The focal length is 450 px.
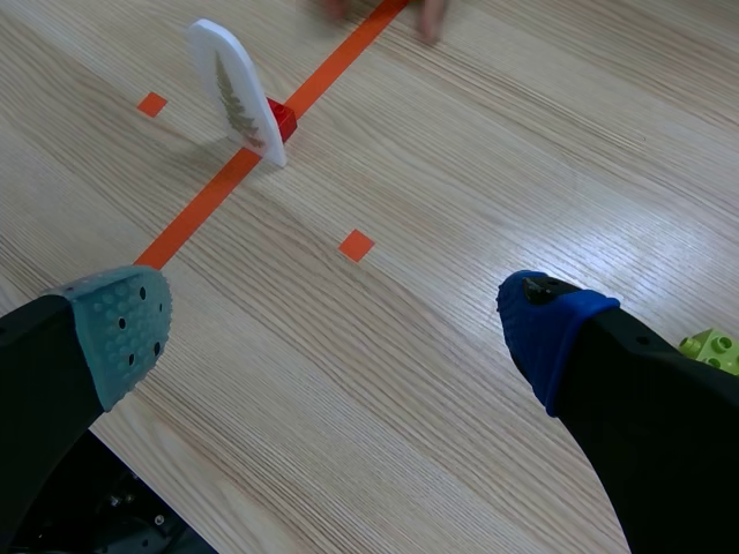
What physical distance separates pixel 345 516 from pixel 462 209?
224mm

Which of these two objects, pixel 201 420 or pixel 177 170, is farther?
pixel 177 170

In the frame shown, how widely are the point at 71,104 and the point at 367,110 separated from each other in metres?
0.256

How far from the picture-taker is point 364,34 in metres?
0.395

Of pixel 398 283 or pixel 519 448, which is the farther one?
pixel 398 283

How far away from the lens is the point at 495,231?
333 millimetres

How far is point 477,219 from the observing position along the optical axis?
337mm

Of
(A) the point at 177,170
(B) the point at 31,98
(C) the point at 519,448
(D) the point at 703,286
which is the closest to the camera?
(C) the point at 519,448

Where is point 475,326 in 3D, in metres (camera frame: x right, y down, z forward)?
(0.068, 0.035, 0.312)

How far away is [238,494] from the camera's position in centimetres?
28.4

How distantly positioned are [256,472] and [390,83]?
0.314m

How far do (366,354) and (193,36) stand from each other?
0.226 metres

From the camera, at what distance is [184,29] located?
0.405 meters

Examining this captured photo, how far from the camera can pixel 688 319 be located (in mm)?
308

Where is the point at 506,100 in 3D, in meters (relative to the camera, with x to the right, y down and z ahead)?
(0.106, -0.143, 0.368)

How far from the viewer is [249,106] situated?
0.987 ft

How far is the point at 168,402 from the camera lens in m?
0.304

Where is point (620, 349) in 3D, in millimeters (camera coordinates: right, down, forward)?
(43, 13, 79)

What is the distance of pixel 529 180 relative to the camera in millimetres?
345

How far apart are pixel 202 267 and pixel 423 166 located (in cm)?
18.3

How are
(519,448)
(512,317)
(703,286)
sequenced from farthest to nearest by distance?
(703,286) → (519,448) → (512,317)

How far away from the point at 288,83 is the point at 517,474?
0.346 metres

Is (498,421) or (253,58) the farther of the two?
(253,58)
